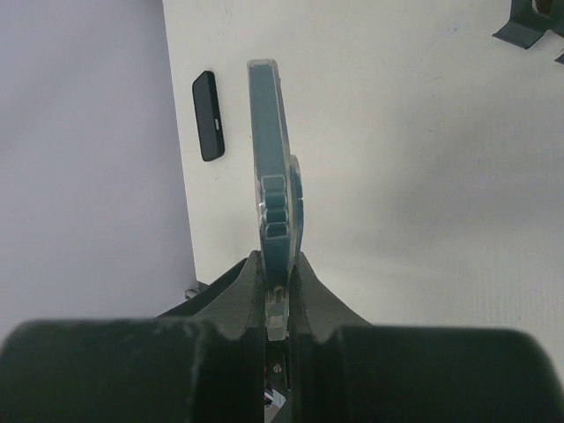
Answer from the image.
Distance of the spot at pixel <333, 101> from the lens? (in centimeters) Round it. 38cm.
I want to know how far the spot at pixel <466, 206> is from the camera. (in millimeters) 281mm.
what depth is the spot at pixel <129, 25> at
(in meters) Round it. 0.76m.
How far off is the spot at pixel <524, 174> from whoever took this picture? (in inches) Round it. 10in.
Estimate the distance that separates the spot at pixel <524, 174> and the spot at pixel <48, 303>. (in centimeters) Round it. 80cm.
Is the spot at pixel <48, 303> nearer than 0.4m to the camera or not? No.
